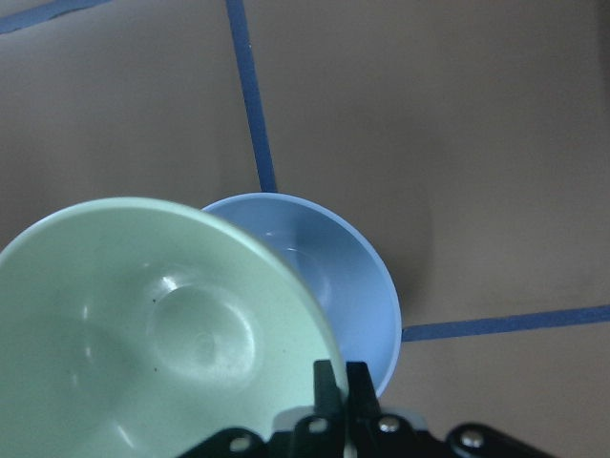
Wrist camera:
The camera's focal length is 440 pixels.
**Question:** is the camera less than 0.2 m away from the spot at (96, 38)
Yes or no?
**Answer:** No

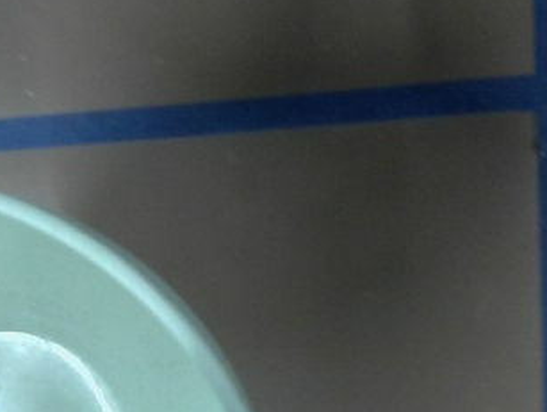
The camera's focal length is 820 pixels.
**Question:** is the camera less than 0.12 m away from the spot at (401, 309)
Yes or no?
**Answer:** No

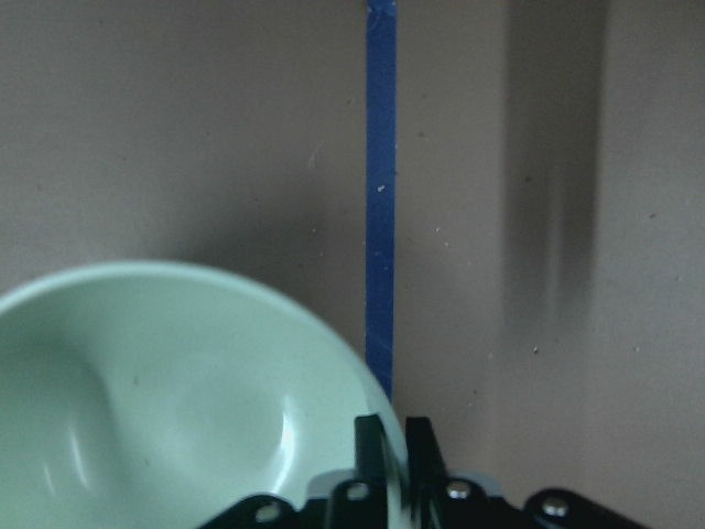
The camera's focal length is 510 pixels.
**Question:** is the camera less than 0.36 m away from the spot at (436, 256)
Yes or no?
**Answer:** Yes

